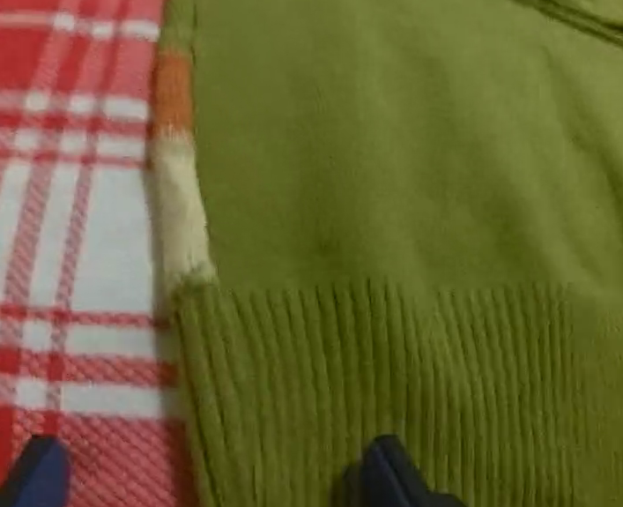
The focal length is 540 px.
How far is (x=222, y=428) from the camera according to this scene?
0.104 meters

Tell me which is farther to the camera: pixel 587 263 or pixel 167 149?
pixel 587 263

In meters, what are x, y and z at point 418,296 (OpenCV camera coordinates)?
(0.026, 0.010, 0.130)

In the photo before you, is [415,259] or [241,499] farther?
[415,259]

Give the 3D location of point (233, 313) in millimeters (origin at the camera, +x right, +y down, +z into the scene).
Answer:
(-17, 13, 115)

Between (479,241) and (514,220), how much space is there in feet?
0.062

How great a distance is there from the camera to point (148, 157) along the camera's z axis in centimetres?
13.4

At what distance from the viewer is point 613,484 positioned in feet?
0.426

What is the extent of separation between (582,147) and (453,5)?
0.318 ft

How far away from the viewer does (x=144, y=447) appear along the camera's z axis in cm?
10.0

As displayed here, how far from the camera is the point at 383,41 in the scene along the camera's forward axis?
192 mm

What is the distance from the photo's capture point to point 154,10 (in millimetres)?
173

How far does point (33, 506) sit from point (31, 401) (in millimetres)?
25

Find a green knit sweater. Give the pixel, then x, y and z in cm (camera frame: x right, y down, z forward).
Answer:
(450, 198), at (4.1, -1.6, 15.4)

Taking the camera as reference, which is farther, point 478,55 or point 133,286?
point 478,55

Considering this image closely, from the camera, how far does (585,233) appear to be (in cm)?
17.0

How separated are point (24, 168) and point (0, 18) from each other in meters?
0.075

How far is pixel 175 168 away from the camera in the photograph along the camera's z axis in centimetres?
13.2
